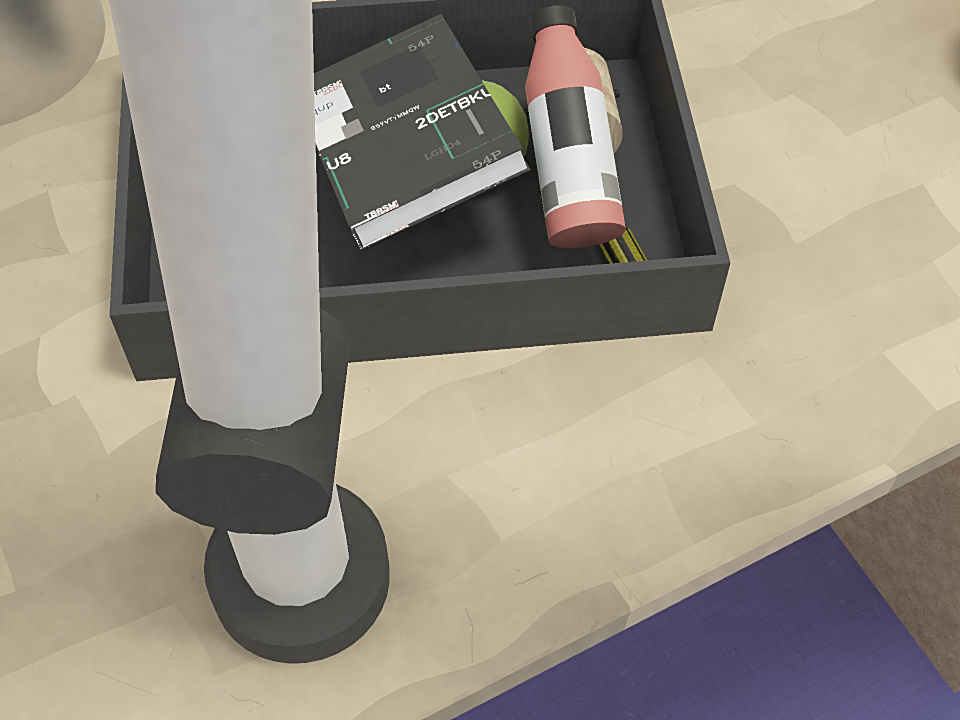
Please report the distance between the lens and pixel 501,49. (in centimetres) Looks like 99.2 centimetres.
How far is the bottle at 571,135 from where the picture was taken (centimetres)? Depth: 83.4 centimetres.
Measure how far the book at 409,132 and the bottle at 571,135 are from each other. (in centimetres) Approximately 10.5 centimetres.
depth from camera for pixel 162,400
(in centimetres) Pixel 162,400 sits about 85.1 centimetres away.
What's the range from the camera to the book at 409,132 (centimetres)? It's roughly 85.2 centimetres from the lens.
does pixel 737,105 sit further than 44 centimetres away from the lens Yes
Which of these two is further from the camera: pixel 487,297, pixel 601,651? Pixel 601,651 is farther.
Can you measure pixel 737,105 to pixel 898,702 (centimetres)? Just about 99.8 centimetres.
